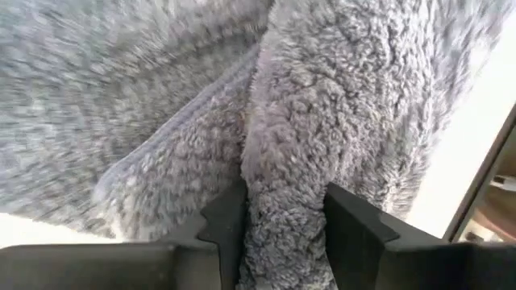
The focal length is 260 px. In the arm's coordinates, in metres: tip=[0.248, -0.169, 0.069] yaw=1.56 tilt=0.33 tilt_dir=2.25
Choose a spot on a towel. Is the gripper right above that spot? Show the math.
Towel: pixel (282, 202)
Going straight down, the gripper lands at: (284, 193)
Error right in the image ≈ -0.006 m
Error up in the image ≈ 0.002 m
Image right, in the arm's axes = (cos(yaw), sin(yaw)) = (cos(1.56), sin(1.56)) = (0.011, 1.000)
Image up, in the arm's axes = (-sin(yaw), cos(yaw)) = (-1.000, 0.011)
Move = error right × image right + error up × image up = -0.006 × (0.011, 1.000) + 0.002 × (-1.000, 0.011) = (-0.002, -0.006) m
Target = tip + move = (0.248, -0.169) + (-0.002, -0.006) = (0.246, -0.175) m
Length of the move = √((-0.002)² + (-0.006)²) = 0.006 m
Lined up (within 0.02 m)? 0.006 < 0.02, so yes
